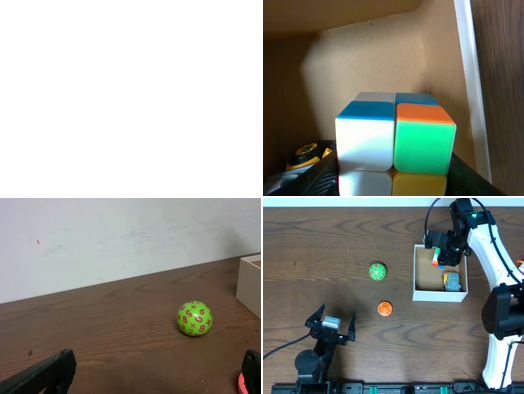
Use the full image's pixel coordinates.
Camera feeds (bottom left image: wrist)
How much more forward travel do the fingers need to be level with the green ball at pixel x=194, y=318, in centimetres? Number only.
19.0
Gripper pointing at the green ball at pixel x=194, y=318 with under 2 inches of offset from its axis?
no
